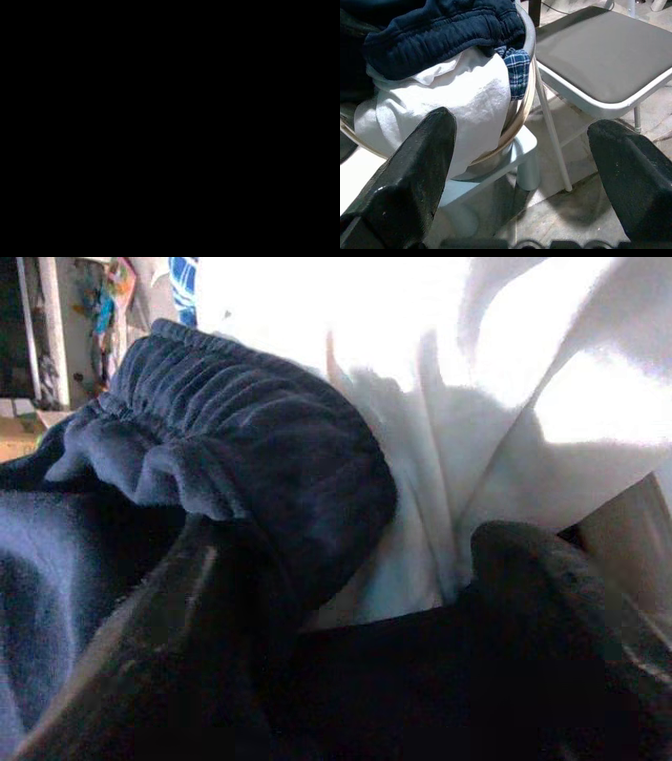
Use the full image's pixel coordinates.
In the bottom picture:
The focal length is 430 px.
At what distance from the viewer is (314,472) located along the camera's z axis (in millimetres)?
87

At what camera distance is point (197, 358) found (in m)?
0.12

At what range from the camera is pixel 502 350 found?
89mm

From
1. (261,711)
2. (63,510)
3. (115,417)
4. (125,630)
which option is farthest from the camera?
(115,417)

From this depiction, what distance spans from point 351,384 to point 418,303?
0.02m

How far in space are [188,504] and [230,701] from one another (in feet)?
0.12

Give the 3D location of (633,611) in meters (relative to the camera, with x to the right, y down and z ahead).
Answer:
(0.043, 0.015, 0.062)

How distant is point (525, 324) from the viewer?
8.5 centimetres

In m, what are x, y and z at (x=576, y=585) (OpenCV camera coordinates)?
(0.038, 0.012, 0.067)

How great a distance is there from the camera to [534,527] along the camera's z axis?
0.287 ft

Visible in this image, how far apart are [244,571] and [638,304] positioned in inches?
3.48

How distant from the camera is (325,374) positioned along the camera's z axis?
0.353 ft

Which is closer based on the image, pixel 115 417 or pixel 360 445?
pixel 360 445

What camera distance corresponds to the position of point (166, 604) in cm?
6.1

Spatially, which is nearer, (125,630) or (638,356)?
(125,630)

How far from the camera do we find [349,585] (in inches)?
3.93

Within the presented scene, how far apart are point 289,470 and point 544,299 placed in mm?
60

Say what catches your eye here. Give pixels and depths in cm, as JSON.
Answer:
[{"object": "navy waistband", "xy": [264, 457], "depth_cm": 8.3}]
